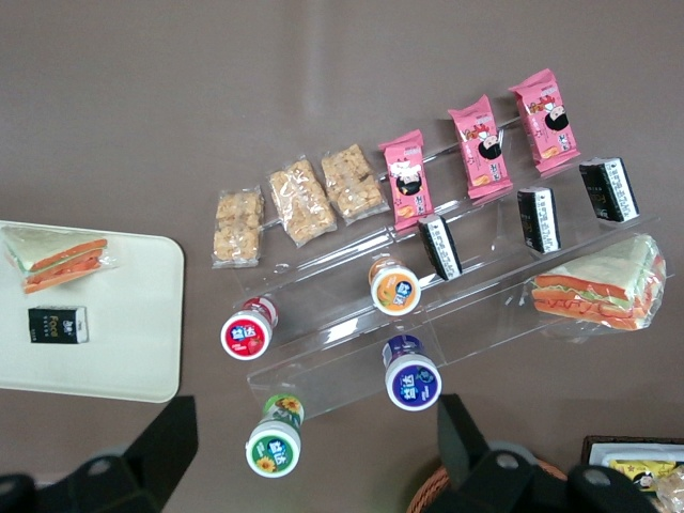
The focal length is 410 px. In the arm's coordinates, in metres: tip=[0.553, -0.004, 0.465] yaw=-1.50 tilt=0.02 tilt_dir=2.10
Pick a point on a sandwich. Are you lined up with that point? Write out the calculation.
Sandwich: at (609, 288)
Spot straight below the gripper: (347, 249)
Gap right in the picture: about 0.252 m
Gap up in the picture: about -0.015 m
Picture right, in the arm's axes = (cos(yaw), sin(yaw)) = (cos(-1.50), sin(-1.50)) = (0.071, -0.997)
Picture up, in the arm's axes = (-sin(yaw), cos(yaw)) = (0.997, 0.071)
Move = gap right * picture right + gap up * picture up = 0.252 * (0.071, -0.997) + (-0.015) * (0.997, 0.071) = (0.003, -0.252) m
Goal = tip + move = (0.553, -0.004) + (0.003, -0.252) = (0.556, -0.256) m
Length of the move = sqrt(0.003^2 + (-0.252)^2) = 0.252 m
Lined up (within 0.02 m)? 0.252 >= 0.02, so no
